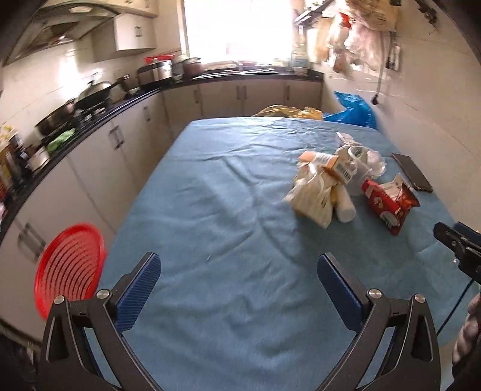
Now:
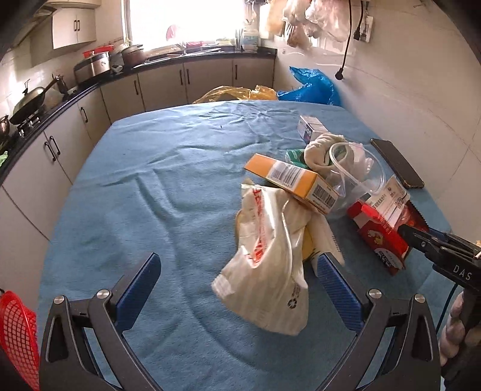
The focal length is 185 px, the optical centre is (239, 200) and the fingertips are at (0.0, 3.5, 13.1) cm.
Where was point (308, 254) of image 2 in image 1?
[333, 200]
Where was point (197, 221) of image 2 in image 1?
[267, 184]
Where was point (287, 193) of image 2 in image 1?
[323, 167]
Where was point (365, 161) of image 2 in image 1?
[379, 164]
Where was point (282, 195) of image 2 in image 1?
[320, 168]
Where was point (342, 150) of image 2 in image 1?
[360, 151]
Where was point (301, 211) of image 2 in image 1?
[331, 178]
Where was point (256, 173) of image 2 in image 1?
[305, 160]
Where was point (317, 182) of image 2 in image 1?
[338, 161]
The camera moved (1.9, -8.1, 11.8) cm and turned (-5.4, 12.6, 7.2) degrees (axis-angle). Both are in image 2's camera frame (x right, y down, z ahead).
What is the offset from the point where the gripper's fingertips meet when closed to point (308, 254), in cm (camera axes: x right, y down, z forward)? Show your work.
Match in image 1: (333, 200)
Lens distortion: too large to triangulate
Depth by eye ~ 14.2 cm
Right of the camera ~ 5.8 cm
Down from the camera ~ 4.5 cm
From the fingertips = (right, down, depth) - fingertips = (5.8, 4.5, 14.2) - (0.0, 3.5, 13.1) = (5.8, 1.0, 1.1) cm
Would the fingertips close on that exact spot? no
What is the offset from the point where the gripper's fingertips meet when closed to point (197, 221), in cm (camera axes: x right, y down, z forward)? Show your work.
Match in image 1: (267, 184)
Lens distortion: small
With the camera's turn undone = (267, 184) rotated by (5.4, -12.6, -7.2) degrees = (223, 166)
Disparity in y = 166 - 221 = -55 px
Pixels from centre = 166 - 200 = -34 px
Depth = (focal length * move down - pixels from centre * move ahead) / disparity = (185 * (-8.1) - (-34) * 11.8) / (-55) = (-1498.5 - (-401.2)) / (-55) = -1097.3 / (-55) = 20.0 cm
Right of the camera = (x - centre x) * depth / focal length = (197 - 239) * 20.0 / 185 = -4.5 cm
Down from the camera = (y - centre y) * depth / focal length = (221 - 200) * 20.0 / 185 = 2.3 cm
From the fingertips = (right, down, depth) - fingertips = (-4.5, 2.3, 20.0) - (0.0, 3.5, 13.1) = (-4.5, -1.2, 6.9) cm
Would the fingertips close on that exact spot? no
